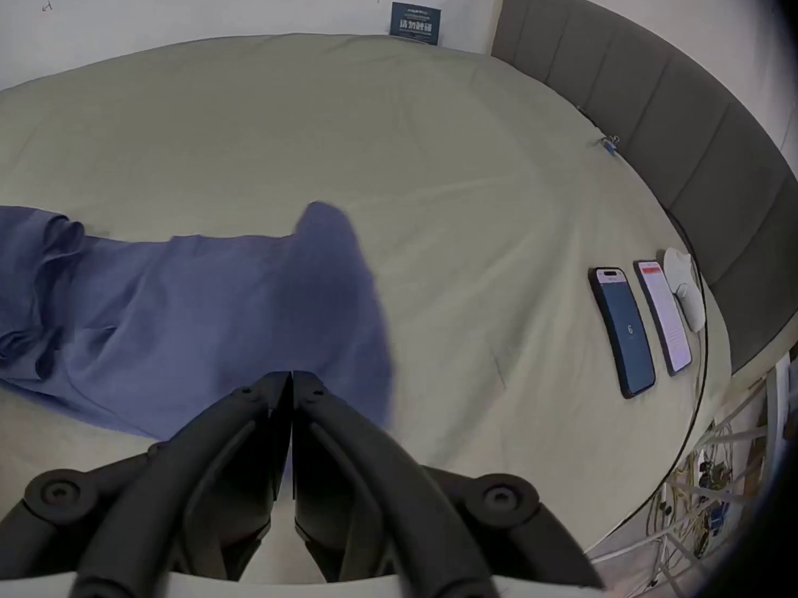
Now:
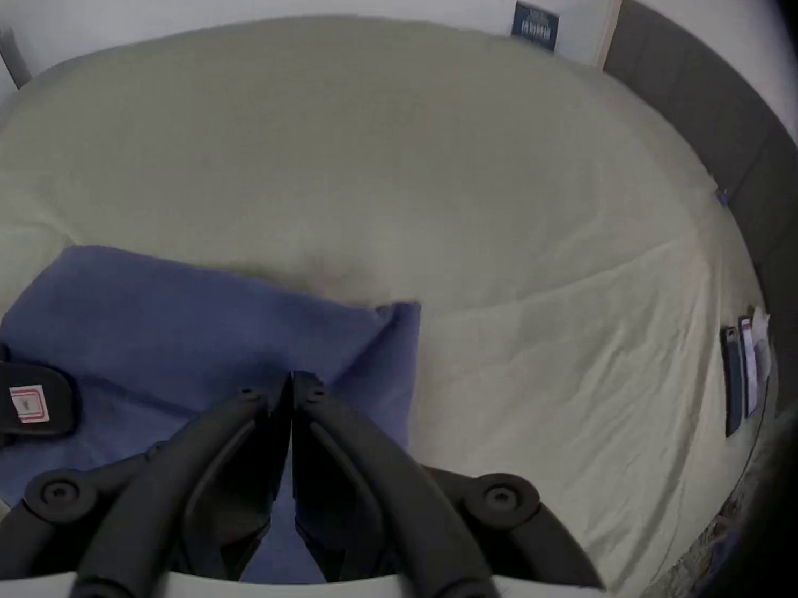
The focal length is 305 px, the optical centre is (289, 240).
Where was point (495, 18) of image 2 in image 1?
[371, 21]
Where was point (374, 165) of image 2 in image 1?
[150, 153]
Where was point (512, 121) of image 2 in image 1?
[301, 104]
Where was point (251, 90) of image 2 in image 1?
[107, 112]
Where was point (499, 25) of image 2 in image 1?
[376, 27]
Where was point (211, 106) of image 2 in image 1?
[78, 127]
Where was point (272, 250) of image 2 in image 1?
[68, 210]
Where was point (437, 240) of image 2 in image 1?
[163, 195]
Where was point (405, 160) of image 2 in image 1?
[174, 147]
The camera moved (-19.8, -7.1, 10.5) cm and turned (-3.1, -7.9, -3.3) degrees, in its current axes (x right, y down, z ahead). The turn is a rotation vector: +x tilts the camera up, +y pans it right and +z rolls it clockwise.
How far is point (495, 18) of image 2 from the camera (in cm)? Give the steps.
Same point in image 1: (371, 21)
Lens distortion: too large to triangulate
Depth ≈ 61.0 cm
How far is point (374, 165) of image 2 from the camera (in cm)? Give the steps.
Same point in image 1: (150, 153)
Lens distortion: too large to triangulate
Depth ≈ 26.4 cm
